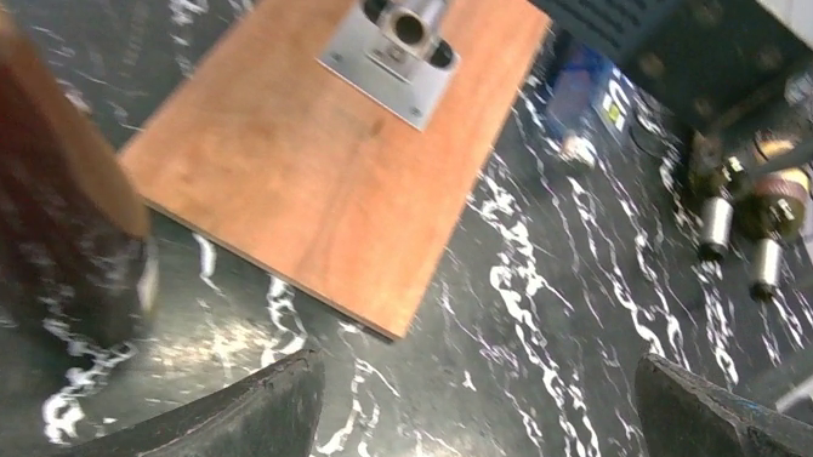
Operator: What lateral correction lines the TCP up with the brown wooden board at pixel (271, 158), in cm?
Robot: Maybe 15.5 centimeters left.
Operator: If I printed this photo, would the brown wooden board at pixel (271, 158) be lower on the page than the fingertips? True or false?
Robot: False.
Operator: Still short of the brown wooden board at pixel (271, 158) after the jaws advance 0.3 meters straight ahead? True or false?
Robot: False
